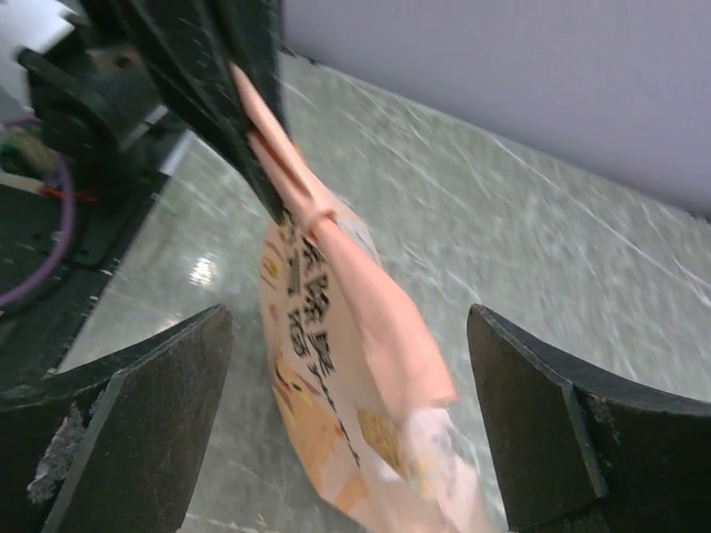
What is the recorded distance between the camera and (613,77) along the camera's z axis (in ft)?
1.736

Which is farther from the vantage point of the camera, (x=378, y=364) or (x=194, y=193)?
(x=194, y=193)

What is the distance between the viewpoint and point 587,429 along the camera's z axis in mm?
68

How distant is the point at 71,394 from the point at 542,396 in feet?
0.283

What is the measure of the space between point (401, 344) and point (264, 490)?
305mm

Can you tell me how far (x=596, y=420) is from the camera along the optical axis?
0.216ft

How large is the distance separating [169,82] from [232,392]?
0.896ft

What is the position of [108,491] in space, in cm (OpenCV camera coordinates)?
(-4.6, 4.1, 7.8)

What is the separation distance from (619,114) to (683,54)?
9.3 centimetres

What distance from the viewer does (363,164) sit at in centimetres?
51.2

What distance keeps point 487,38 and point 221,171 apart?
352 mm

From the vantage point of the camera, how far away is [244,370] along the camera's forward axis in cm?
38.1

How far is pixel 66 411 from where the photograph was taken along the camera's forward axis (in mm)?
67

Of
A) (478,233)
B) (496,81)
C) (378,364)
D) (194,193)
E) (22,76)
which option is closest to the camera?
(378,364)

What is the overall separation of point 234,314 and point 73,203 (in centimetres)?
17.7

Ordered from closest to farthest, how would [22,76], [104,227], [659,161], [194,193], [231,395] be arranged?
[22,76]
[231,395]
[104,227]
[194,193]
[659,161]

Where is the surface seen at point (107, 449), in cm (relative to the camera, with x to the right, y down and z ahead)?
(-4.6, 3.3, 7.7)

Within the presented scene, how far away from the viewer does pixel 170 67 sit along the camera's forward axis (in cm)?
15.6

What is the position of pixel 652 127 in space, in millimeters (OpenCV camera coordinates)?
(383, -182, 573)

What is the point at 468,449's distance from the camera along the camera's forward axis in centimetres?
40.1

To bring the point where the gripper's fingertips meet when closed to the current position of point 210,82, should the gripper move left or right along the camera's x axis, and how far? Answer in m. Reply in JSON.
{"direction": "left", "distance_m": 0.044}

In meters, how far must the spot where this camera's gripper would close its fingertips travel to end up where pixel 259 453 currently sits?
0.260

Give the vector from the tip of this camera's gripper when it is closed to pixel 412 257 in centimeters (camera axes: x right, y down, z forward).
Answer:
(5.8, -2.6, 32.6)

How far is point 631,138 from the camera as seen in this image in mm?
595

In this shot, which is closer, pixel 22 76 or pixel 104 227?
pixel 22 76

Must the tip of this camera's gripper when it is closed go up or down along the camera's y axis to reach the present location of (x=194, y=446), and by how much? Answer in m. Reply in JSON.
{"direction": "down", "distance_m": 0.030}

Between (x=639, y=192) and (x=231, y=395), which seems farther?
(x=639, y=192)
